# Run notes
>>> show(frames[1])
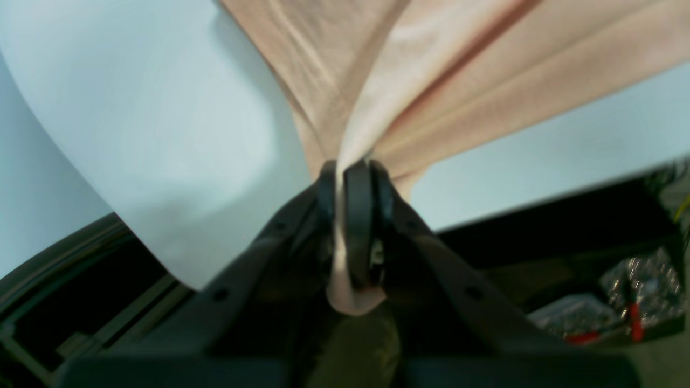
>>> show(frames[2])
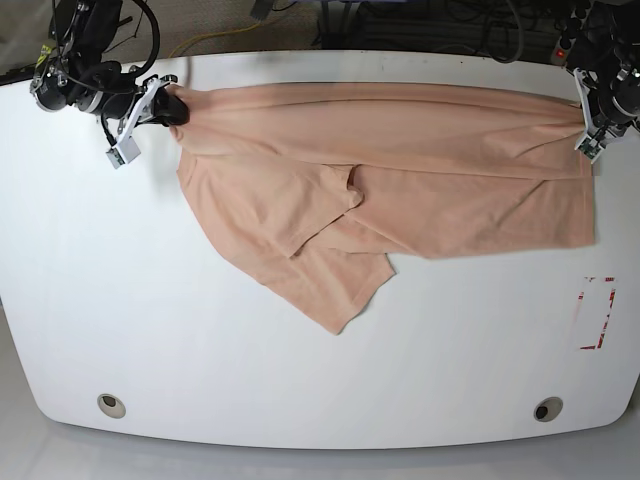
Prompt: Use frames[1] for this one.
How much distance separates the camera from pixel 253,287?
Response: 63 millimeters

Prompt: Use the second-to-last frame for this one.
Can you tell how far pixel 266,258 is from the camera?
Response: 71 millimeters

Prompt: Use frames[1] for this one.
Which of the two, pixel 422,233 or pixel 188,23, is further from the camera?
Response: pixel 188,23

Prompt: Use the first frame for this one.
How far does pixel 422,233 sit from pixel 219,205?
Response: 215 millimeters

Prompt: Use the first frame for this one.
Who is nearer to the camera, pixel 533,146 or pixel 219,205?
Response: pixel 533,146

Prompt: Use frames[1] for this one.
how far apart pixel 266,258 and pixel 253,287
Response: 9 millimeters

